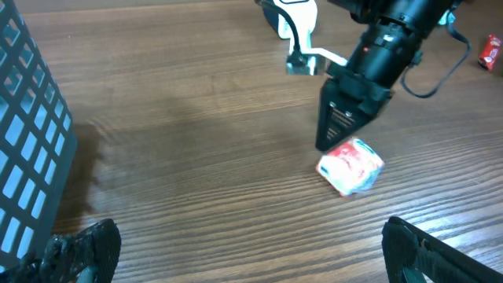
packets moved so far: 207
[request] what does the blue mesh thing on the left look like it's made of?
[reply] plastic, by the look of it
[request] Edge to edge, how wide is the red-and-white packet at pixel column 351, row 167? A rough figure will do. Tell me briefly.
[reply] Around 7 cm, I'd say.
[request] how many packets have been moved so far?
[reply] 207 packets have been moved so far.
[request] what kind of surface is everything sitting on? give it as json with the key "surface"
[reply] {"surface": "wooden tabletop"}
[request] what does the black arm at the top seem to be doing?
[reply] it seems to be picking up or putting down a small packet.
